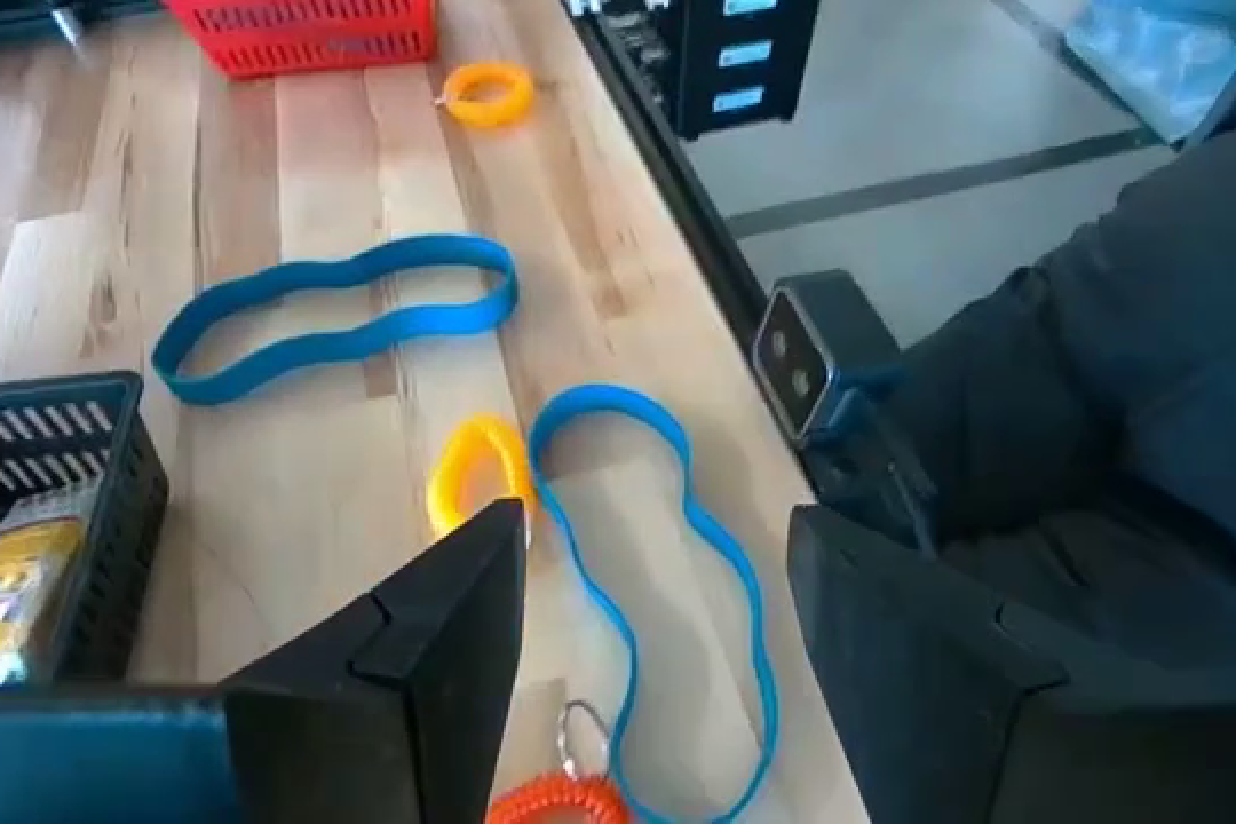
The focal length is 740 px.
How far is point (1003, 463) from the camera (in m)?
0.528
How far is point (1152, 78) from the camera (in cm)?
176.8
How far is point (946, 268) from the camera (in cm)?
143.9
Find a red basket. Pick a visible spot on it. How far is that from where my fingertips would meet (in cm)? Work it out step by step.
Where the fingertips would meet: pixel (657, 547), depth: about 11.0 cm
Red basket: pixel (259, 42), depth: about 41.6 cm
Forward = object depth - fingertip depth = 41.6 - 11.0 = 30.6 cm
Right of the fingertips: about -19.6 cm
Down from the fingertips: about -23.2 cm
Distance = sqrt(forward^2 + right^2 + down^2) = sqrt(30.6^2 + (-19.6)^2 + (-23.2)^2) = 43.1 cm
